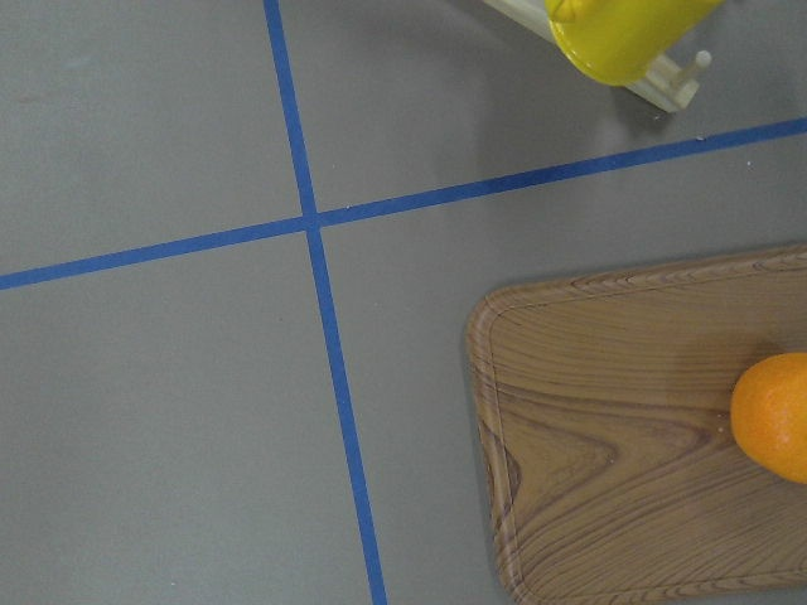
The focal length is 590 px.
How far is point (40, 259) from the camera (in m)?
0.412
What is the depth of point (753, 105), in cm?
38.4
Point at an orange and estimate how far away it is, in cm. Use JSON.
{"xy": [769, 397], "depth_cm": 32.9}
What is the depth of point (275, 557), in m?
0.403
